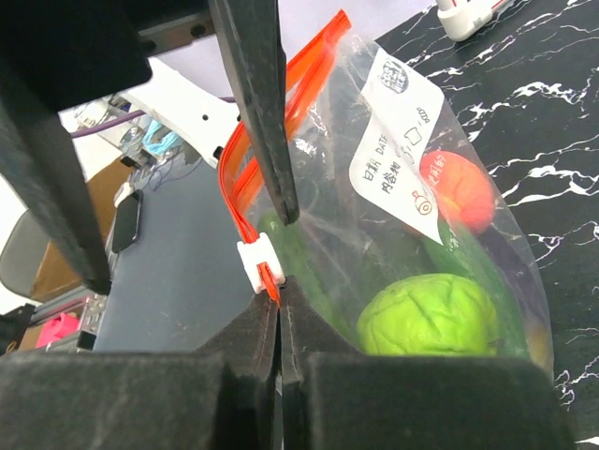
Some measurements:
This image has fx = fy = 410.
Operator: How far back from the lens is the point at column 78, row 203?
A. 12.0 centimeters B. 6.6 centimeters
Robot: A
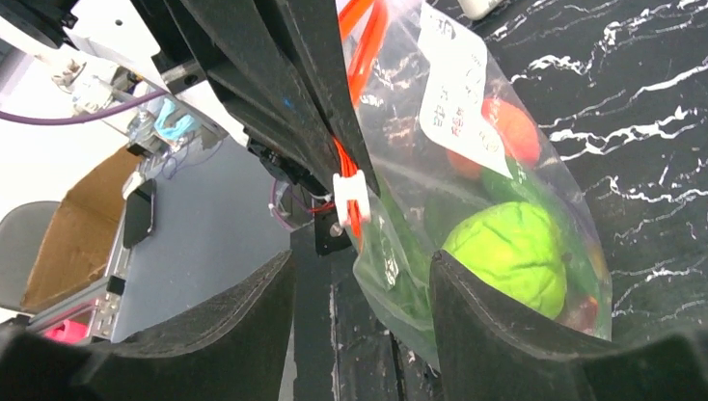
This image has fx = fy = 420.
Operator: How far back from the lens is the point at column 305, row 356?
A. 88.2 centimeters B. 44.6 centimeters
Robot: B
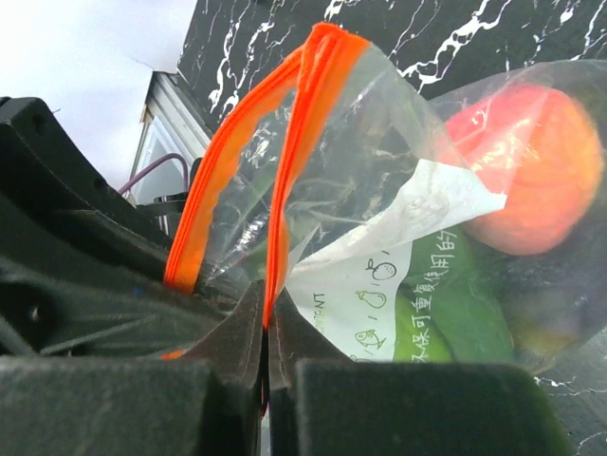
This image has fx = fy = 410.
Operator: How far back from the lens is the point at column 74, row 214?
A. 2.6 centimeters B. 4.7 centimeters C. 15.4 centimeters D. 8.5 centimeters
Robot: C
